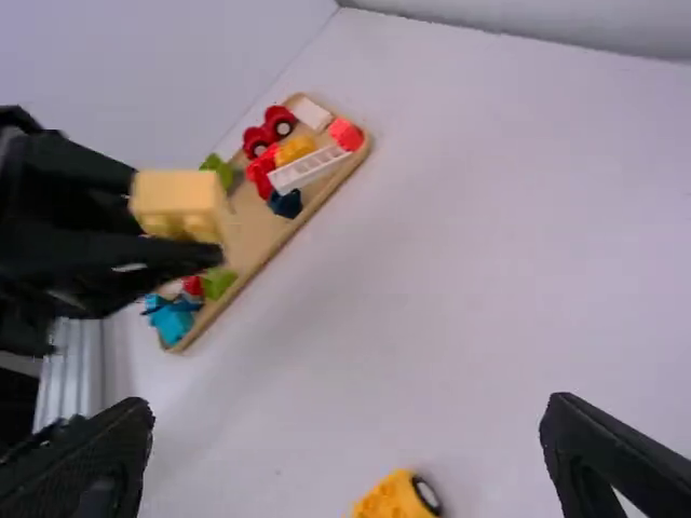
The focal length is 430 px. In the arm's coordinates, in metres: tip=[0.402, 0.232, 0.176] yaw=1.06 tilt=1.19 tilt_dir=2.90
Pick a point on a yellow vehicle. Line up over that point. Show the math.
Yellow vehicle: at (404, 495)
Where the gripper would land: (562, 517)
Gap right in the picture ≈ -0.086 m
Gap up in the picture ≈ 0.016 m
Picture right, in the arm's axes = (cos(yaw), sin(yaw)) = (cos(1.06), sin(1.06)) = (0.489, 0.872)
Picture up, in the arm's axes = (-sin(yaw), cos(yaw)) = (-0.872, 0.489)
Move = gap right * picture right + gap up * picture up = -0.086 * (0.489, 0.872) + 0.016 * (-0.872, 0.489) = (-0.056, -0.067) m
New position = tip + move = (0.402, 0.232) + (-0.056, -0.067) = (0.346, 0.165) m
Distance to move = sqrt((-0.056)^2 + (-0.067)^2) = 0.087 m
Lined up already (within 0.02 m)? 0.087 >= 0.02, so no
